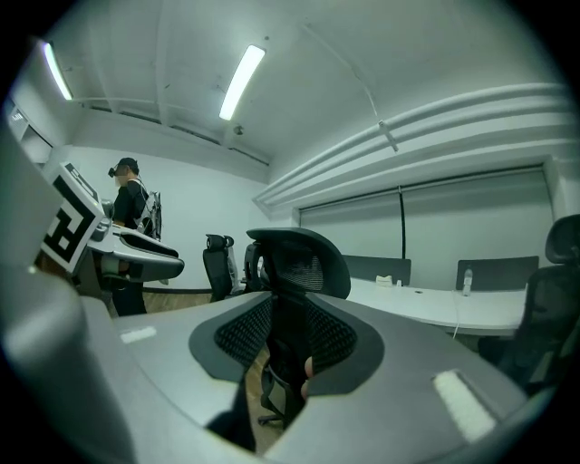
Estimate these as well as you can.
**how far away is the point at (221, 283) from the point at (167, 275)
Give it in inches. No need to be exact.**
about 50 in

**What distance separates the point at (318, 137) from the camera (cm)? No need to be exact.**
about 196 cm

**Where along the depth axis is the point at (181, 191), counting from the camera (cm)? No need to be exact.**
about 197 cm

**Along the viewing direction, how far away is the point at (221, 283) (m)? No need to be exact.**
about 1.20 m

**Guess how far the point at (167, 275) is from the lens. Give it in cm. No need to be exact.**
about 13 cm

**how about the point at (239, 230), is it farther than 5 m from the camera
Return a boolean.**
false

